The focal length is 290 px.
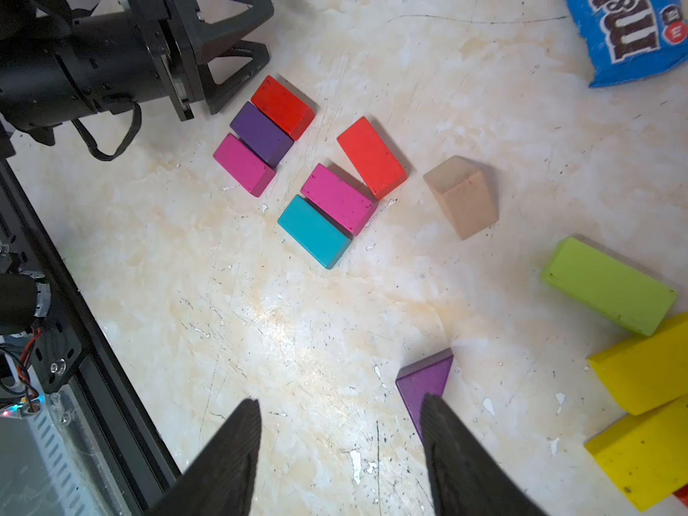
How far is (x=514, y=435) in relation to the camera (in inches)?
7.82

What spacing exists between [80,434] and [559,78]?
1.727 ft

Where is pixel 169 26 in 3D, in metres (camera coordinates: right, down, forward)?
(-0.122, -0.151, 0.195)

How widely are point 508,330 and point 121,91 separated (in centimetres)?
33.0

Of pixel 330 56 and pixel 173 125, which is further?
pixel 173 125

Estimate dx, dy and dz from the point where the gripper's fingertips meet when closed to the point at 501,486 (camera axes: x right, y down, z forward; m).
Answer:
(0.033, -0.004, -0.035)

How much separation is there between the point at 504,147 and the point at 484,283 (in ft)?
0.319

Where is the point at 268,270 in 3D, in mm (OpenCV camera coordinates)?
(-69, 10, 264)

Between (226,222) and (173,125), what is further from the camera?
(173,125)

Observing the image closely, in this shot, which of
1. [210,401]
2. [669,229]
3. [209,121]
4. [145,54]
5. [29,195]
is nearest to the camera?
[669,229]

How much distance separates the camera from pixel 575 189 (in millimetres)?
203

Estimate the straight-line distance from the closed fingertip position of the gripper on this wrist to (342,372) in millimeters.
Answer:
143

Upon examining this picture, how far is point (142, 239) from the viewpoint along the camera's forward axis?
310 mm

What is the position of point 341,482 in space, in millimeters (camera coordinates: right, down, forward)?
(-2, 159, 226)

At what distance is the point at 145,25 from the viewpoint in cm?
18.7

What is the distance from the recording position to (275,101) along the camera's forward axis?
0.264m

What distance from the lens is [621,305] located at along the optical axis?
178 millimetres

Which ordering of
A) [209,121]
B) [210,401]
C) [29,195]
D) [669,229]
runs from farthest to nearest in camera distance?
1. [29,195]
2. [209,121]
3. [210,401]
4. [669,229]

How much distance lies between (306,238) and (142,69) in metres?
0.171

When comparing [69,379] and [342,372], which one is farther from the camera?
[69,379]

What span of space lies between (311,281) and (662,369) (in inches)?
8.95

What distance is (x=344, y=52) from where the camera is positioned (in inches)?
10.46

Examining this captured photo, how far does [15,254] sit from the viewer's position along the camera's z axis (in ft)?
1.141

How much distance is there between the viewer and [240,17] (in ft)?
0.717

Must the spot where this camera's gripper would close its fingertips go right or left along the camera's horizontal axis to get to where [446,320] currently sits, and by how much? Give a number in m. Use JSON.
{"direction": "right", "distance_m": 0.077}

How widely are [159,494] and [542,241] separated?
37.9cm

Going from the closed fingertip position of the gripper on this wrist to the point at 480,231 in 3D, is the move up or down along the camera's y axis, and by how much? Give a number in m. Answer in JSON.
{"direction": "up", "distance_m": 0.067}
